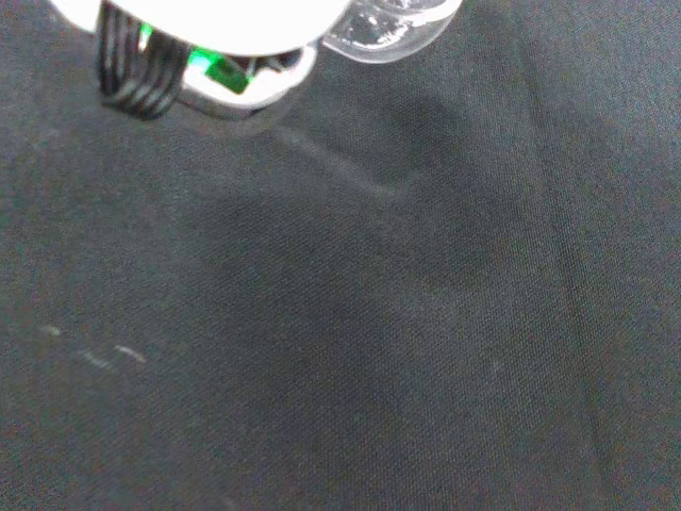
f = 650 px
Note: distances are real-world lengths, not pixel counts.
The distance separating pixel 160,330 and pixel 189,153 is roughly 4.1 centimetres.
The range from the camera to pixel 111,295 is 12.8 centimetres.
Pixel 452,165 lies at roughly 16.2 centimetres from the camera.
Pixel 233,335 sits 13.1 centimetres from the camera.
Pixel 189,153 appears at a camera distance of 14.5 centimetres.
